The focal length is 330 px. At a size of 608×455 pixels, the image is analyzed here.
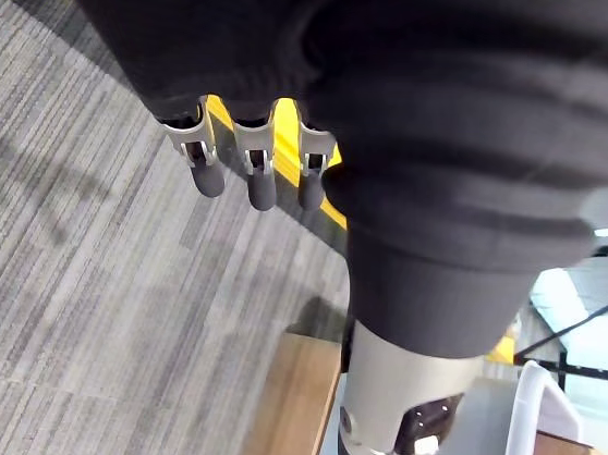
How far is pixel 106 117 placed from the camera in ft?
1.927

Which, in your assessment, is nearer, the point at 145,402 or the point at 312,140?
the point at 312,140

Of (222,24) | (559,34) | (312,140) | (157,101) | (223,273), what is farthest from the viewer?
(223,273)

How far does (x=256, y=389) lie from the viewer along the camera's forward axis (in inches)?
27.06

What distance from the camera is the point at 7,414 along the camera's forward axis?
1.548ft

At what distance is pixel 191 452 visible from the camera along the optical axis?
60.1cm

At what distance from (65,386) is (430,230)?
646mm

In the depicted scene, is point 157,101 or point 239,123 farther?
point 239,123

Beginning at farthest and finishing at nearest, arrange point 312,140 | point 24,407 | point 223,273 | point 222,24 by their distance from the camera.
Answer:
point 223,273 > point 24,407 > point 312,140 > point 222,24

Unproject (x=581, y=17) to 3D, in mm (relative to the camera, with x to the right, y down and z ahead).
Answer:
(34, -26, 40)

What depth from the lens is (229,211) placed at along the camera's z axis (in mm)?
698

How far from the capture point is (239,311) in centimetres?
68.6

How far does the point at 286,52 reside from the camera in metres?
0.069

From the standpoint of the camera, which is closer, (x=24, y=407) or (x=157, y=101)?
(x=157, y=101)

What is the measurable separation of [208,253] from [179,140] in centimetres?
53.9

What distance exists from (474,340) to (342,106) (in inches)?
2.26

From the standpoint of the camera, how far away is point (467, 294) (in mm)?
64

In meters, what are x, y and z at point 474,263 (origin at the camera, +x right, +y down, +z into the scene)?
(0.032, 0.007, 0.060)

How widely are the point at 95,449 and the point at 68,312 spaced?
0.223m

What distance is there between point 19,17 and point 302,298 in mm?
695

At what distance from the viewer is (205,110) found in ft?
0.460

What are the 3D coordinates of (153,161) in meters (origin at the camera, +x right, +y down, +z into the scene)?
(-0.270, -0.116, 0.620)

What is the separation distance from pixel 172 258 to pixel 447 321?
61.6cm
